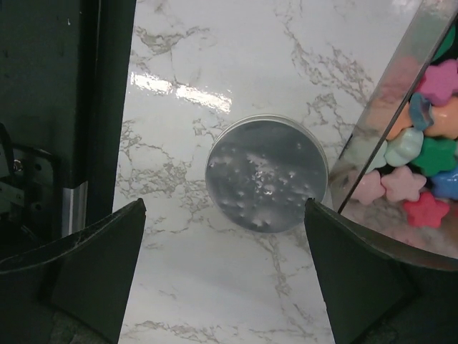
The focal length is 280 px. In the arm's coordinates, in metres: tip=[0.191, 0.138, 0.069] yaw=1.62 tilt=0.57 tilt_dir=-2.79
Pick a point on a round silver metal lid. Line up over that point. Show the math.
Round silver metal lid: pixel (268, 165)
Where the gripper would land: (239, 178)
Gap right in the picture ≈ 0.020 m
Gap up in the picture ≈ 0.011 m
Picture right, in the arm's axes = (cos(yaw), sin(yaw)) = (cos(1.62), sin(1.62)) = (-0.049, 0.999)
Picture up, in the arm's axes = (-sin(yaw), cos(yaw)) = (-0.999, -0.049)
Move = gap right · picture right + gap up · picture up = 0.020 · (-0.049, 0.999) + 0.011 · (-0.999, -0.049) = (-0.012, 0.019) m
Target = tip + move = (0.191, 0.138) + (-0.012, 0.019) = (0.179, 0.157) m
Length of the move = √((-0.012)² + 0.019²) = 0.022 m
Already lined up (within 0.02 m)? 0.022 ≥ 0.02, so no
